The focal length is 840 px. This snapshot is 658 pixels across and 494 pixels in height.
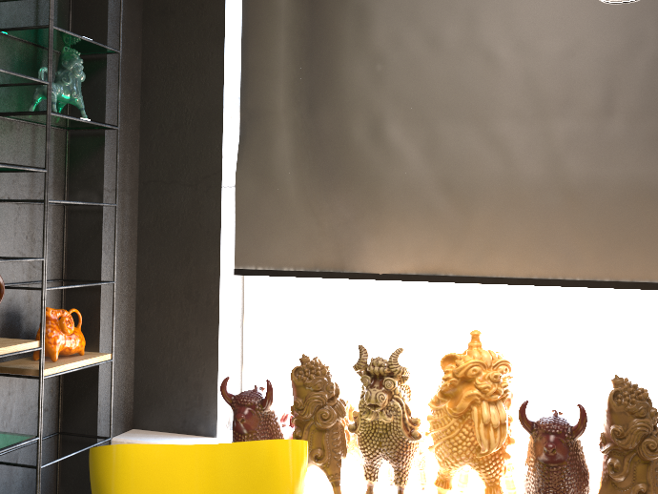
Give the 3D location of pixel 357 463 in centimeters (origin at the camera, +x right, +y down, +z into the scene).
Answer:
(11, 88, 351)

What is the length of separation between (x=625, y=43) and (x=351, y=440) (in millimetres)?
1890

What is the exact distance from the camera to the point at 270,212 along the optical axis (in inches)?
149

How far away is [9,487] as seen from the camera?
3.45 meters

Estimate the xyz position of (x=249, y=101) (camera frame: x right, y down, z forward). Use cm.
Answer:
(-36, -66, 381)

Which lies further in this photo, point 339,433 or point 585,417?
point 339,433

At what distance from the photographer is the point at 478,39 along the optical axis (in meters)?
3.49

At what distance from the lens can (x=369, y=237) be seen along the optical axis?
11.9ft

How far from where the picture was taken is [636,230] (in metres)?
3.32

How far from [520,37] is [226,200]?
149cm

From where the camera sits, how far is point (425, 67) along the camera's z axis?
3.56 m

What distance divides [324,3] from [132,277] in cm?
155

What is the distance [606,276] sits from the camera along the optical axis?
3.36m

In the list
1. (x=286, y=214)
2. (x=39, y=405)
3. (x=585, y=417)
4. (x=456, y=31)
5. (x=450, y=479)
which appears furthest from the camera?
(x=286, y=214)

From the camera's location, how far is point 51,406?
12.1 ft

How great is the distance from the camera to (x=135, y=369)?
4.00 metres

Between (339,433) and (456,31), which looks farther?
(456,31)

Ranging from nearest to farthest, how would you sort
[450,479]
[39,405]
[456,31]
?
[450,479] < [39,405] < [456,31]

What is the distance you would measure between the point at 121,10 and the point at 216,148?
0.74m

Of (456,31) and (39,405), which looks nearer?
(39,405)

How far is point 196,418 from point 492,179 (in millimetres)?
1716

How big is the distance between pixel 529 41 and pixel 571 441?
1606 mm

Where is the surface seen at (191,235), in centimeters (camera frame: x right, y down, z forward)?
(-64, -6, 391)
